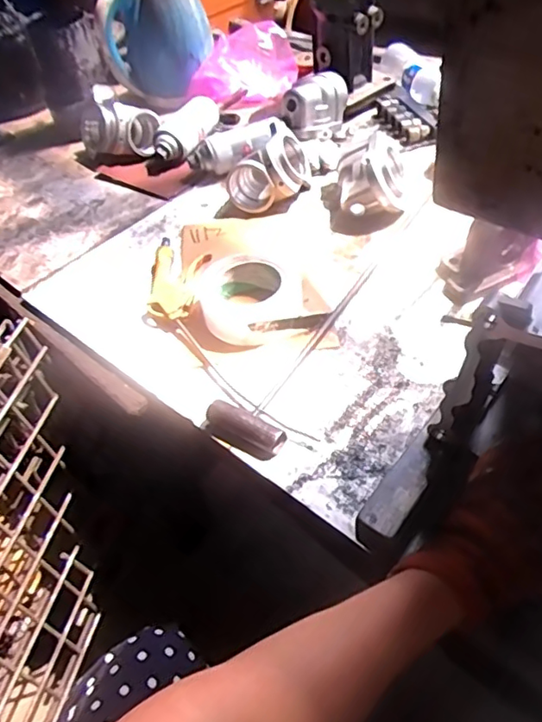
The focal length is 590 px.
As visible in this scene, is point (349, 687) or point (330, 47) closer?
point (349, 687)

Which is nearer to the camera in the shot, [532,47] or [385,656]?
[532,47]

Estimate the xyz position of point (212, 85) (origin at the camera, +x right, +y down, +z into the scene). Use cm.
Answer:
(-10.9, -51.6, 109.1)

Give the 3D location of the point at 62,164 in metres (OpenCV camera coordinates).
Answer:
(-0.354, -0.336, 1.012)

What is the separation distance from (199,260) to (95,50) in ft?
1.773

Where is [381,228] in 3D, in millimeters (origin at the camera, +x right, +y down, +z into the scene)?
(157, -188, 819)

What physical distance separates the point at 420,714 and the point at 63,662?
0.475 m

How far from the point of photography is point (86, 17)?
103.5 cm

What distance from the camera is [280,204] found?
850mm

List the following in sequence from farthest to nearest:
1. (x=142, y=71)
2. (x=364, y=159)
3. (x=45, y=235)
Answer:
1. (x=142, y=71)
2. (x=45, y=235)
3. (x=364, y=159)

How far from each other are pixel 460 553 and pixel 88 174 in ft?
2.821

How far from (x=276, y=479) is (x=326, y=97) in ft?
2.210

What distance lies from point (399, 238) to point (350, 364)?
24.0 cm

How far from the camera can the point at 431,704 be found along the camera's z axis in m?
0.806

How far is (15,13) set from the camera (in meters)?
1.181

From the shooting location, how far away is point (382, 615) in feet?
1.226

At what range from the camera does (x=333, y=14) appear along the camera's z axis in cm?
95.6

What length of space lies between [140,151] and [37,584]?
69.9cm

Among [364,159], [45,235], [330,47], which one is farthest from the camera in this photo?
[330,47]

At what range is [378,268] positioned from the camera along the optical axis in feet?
2.468

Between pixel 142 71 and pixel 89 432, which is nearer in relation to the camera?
pixel 89 432

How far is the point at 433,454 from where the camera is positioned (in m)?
0.476

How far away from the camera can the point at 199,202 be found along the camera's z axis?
897 millimetres
